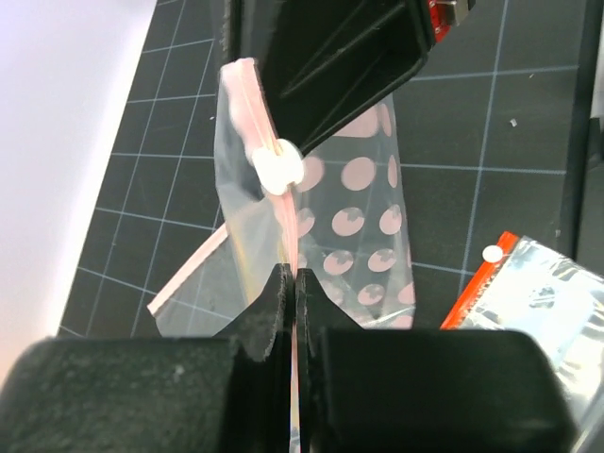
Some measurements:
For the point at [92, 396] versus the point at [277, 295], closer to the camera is the point at [92, 396].
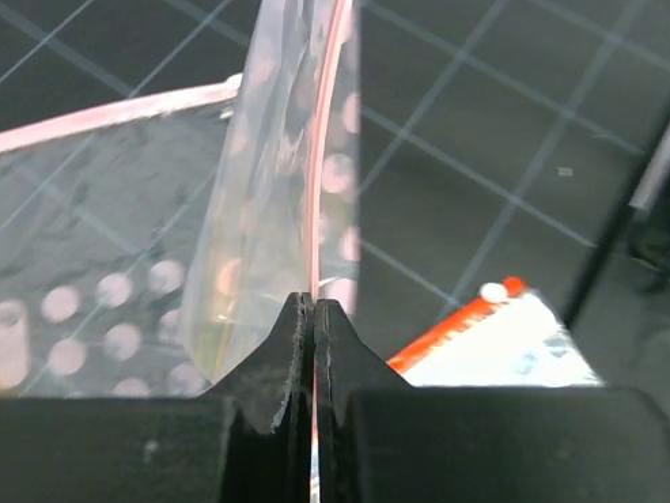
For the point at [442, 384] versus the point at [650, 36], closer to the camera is the point at [442, 384].
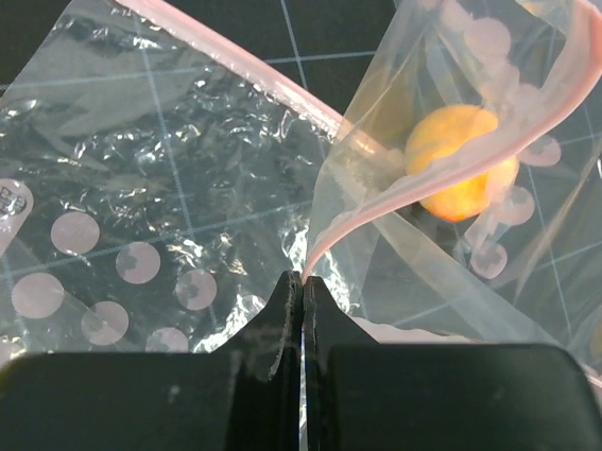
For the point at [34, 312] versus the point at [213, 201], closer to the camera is the point at [34, 312].
